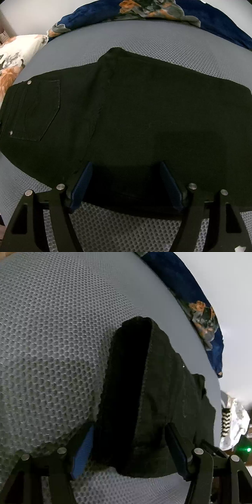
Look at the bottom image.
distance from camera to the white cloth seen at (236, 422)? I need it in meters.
About 1.073 meters from the camera.
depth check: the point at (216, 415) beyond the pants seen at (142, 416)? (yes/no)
Yes
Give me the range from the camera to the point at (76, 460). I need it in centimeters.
6.4 centimeters.
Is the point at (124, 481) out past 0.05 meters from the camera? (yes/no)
Yes
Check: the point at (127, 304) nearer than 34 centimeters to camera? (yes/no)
Yes
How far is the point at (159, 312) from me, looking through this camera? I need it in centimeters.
27.5 centimeters or so.
